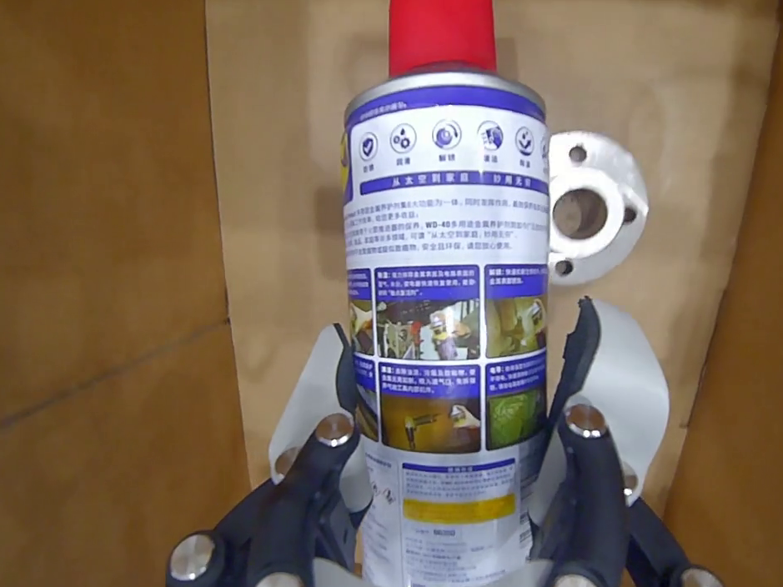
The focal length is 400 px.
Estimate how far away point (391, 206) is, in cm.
9.1
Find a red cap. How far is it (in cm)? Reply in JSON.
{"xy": [443, 21], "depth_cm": 9.7}
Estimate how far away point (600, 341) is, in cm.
9.3
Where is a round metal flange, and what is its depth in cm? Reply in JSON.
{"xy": [597, 210], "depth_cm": 14.1}
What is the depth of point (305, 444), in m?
0.088
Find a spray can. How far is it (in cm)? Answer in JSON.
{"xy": [447, 254], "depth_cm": 9.0}
